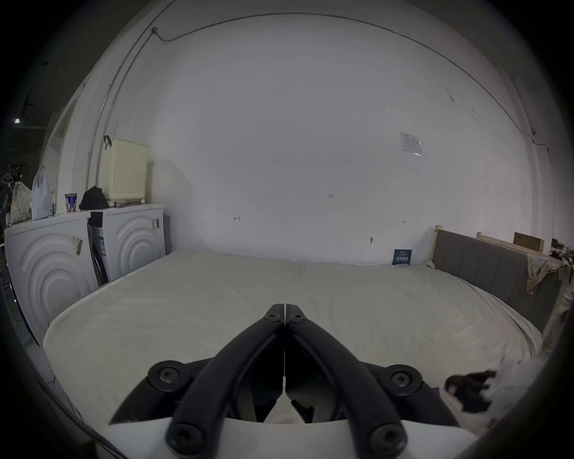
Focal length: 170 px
range the spot at pixel (350, 360) to the spot at pixel (413, 218) (cm):
142.2
closest between the spot at pixel (413, 218) and the spot at pixel (350, 360):
spot at pixel (350, 360)
the spot at pixel (172, 231) depth (cm):
122.8
range to the spot at pixel (205, 280) (cm):
71.3
the spot at pixel (416, 325) z distance from camera (cm):
43.7
measured depth of the spot at pixel (407, 269) (cm):
99.1
distance from camera to the spot at pixel (276, 230) (cm):
116.9
